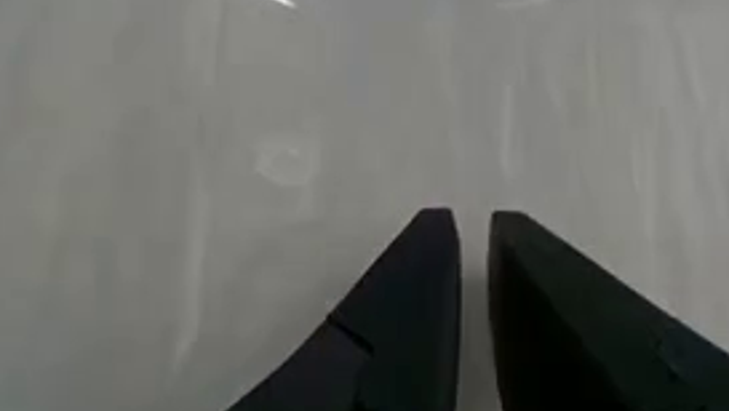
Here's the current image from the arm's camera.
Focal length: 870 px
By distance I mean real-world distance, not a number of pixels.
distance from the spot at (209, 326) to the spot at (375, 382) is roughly 0.044 meters
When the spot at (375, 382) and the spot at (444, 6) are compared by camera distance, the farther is the spot at (444, 6).
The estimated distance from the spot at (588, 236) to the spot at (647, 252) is 0.008 meters.
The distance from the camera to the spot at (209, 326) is 0.105 meters.
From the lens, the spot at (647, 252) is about 0.111 meters away.
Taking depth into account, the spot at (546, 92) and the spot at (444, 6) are 0.020 meters apart.
